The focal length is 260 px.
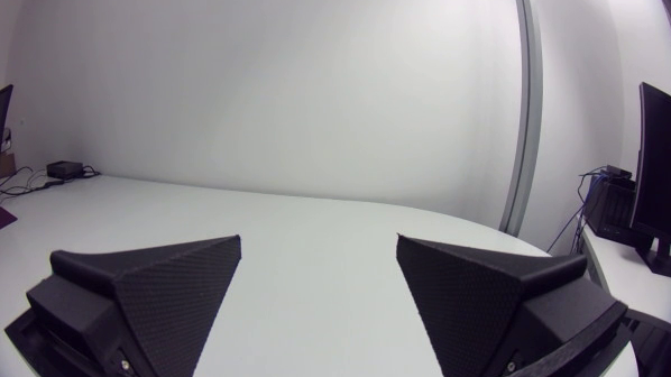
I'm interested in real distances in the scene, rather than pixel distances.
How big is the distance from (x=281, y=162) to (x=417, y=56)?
21.50 inches

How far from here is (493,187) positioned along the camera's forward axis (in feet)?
2.71

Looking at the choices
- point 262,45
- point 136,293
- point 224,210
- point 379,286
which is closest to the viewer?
point 136,293

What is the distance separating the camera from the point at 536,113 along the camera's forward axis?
503 millimetres

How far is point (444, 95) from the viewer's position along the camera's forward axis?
28.72 inches

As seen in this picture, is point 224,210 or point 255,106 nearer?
point 224,210

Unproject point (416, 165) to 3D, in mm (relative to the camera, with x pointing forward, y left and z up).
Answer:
(794, -262, 72)

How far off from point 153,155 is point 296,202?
573mm

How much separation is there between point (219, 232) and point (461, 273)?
522 millimetres

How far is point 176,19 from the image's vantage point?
614 millimetres

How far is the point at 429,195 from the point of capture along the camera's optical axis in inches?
32.51

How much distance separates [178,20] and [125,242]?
74.3 cm

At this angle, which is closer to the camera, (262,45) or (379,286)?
(379,286)

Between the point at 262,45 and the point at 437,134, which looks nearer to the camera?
the point at 262,45

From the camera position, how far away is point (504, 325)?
0.04m

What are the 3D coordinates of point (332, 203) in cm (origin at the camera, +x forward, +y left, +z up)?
(75.1, 0.8, -4.4)

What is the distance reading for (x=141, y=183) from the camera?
740mm

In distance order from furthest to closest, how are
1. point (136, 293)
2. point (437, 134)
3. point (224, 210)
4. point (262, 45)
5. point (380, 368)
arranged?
1. point (437, 134)
2. point (262, 45)
3. point (224, 210)
4. point (380, 368)
5. point (136, 293)

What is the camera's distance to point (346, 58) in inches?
27.24

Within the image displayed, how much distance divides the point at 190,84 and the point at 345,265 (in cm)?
72.9

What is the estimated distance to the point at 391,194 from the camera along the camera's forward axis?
82.0cm

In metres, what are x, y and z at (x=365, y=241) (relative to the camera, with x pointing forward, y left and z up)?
(0.532, -0.063, -0.113)

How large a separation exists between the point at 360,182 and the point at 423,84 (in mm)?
370
